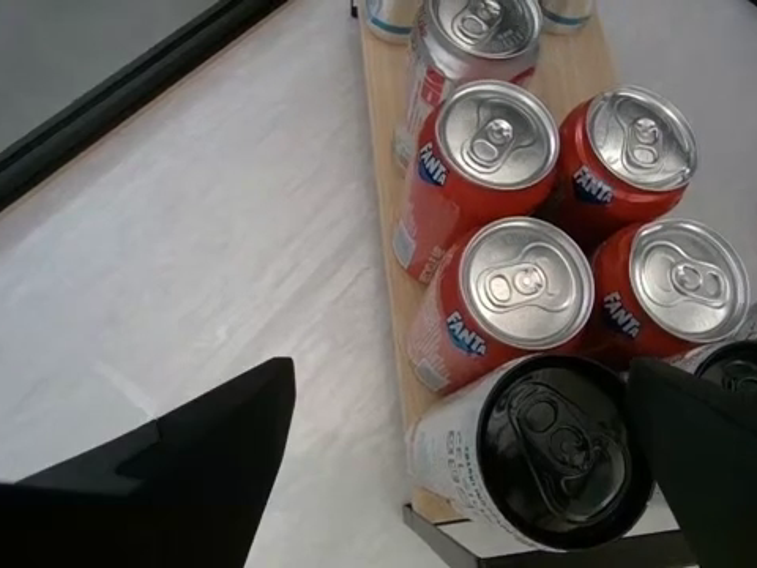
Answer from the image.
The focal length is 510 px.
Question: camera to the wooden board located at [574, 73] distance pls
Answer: The image puts the wooden board located at [574, 73] at a depth of 391 millimeters.

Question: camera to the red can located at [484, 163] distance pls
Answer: The image puts the red can located at [484, 163] at a depth of 212 millimeters.

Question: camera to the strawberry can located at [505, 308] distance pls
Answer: The image puts the strawberry can located at [505, 308] at a depth of 193 millimeters.

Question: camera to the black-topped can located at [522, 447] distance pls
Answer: The image puts the black-topped can located at [522, 447] at a depth of 146 millimeters.

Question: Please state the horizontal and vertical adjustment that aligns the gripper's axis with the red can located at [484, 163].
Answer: Aligning the claw with the red can located at [484, 163] in the gripper frame takes 21 millimeters right and 32 millimeters up.

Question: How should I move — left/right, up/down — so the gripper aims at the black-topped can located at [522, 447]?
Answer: Depth aside, aligning with the black-topped can located at [522, 447] needs a move of 22 millimeters right and 37 millimeters down.

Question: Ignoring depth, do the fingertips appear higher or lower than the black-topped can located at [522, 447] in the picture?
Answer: In the picture, the fingertips appear higher than the black-topped can located at [522, 447].

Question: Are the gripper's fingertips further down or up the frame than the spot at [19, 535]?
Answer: In the frame, the gripper's fingertips appear further up.

